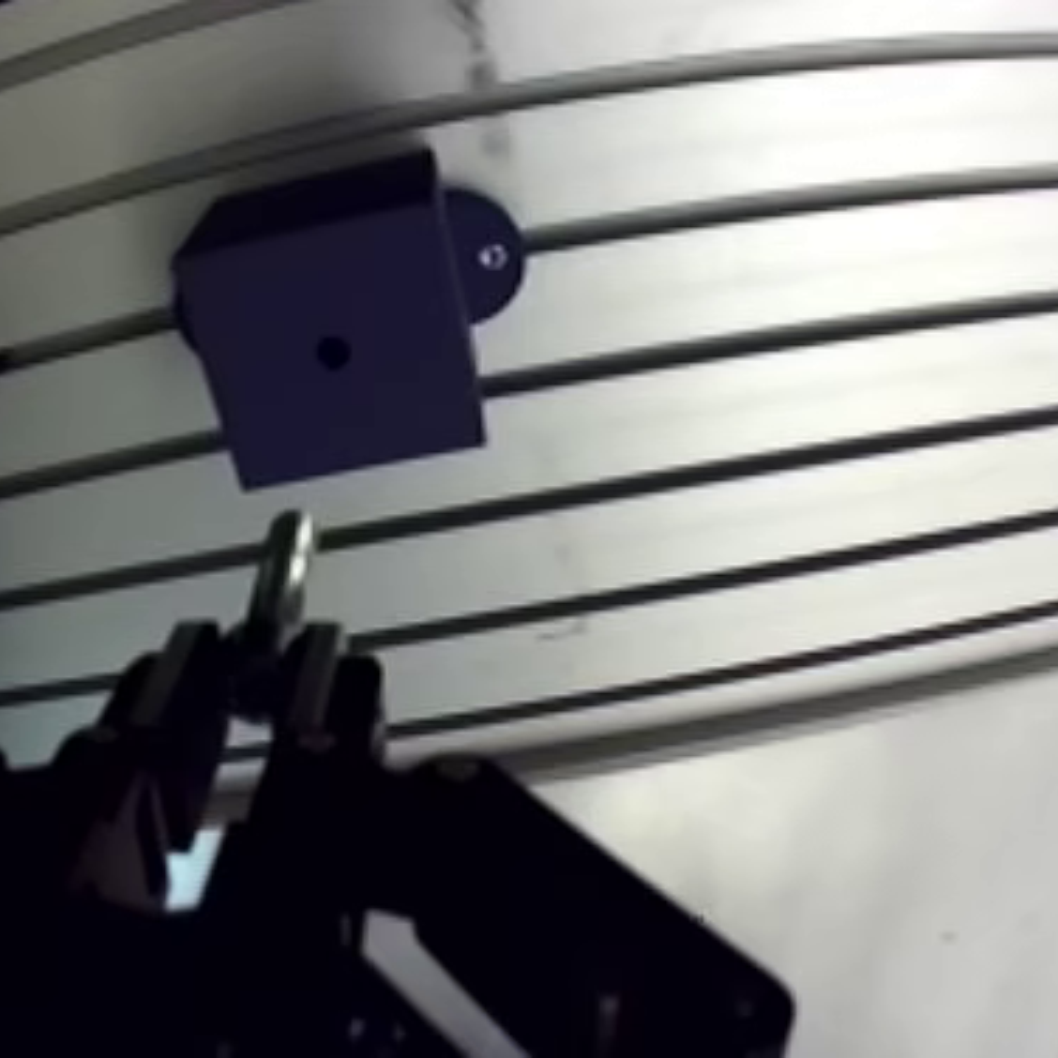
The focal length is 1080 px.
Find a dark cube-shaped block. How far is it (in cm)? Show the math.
Position in the image: (316, 274)
Opposite edges: (197, 353), (464, 296)
Size in pixels = sqrt((464 - 197)**2 + (353 - 296)**2) = 273 px
Real size ~ 7.6 cm
Depth = focal length * real size / size in pixels = 1080 * 7.6 / 273 = 30.1 cm
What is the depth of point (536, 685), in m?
0.45
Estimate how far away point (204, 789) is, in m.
0.16
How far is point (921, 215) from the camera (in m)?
0.34
